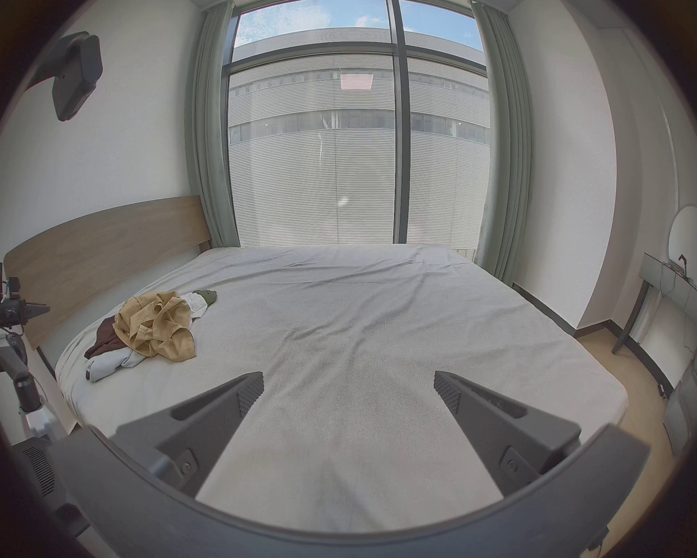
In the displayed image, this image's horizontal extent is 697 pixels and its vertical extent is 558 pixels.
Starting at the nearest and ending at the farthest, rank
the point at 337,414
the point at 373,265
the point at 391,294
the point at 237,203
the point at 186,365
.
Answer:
the point at 337,414
the point at 186,365
the point at 391,294
the point at 373,265
the point at 237,203

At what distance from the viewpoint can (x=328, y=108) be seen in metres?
1.132

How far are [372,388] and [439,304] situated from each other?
406 millimetres

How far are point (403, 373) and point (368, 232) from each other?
1298mm

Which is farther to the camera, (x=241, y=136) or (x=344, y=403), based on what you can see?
(x=241, y=136)

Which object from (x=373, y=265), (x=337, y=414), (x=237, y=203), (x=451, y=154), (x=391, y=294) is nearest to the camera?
(x=337, y=414)

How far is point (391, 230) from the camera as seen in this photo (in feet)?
4.985

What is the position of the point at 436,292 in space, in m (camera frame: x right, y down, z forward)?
(0.349, 0.048, 0.691)

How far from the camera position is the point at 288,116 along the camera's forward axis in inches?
45.33

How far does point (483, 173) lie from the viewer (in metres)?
1.178

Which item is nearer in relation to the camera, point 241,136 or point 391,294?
point 391,294

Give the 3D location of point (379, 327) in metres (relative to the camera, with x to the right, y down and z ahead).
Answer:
(0.091, 0.134, 0.516)

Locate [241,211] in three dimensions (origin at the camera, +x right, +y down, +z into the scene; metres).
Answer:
(-0.916, -0.591, 1.438)

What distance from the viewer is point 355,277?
835 millimetres

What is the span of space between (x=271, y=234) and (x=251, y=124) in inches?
38.13

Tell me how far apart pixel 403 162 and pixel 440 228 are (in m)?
0.590

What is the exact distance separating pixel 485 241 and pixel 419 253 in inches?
27.38

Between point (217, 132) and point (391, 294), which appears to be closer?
point (391, 294)

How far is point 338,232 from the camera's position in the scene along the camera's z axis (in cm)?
151.4

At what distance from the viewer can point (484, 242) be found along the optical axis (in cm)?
130.7

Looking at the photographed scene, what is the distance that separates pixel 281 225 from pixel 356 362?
1389 millimetres

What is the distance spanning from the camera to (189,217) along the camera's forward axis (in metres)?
1.141

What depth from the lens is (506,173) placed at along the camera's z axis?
105.2 centimetres
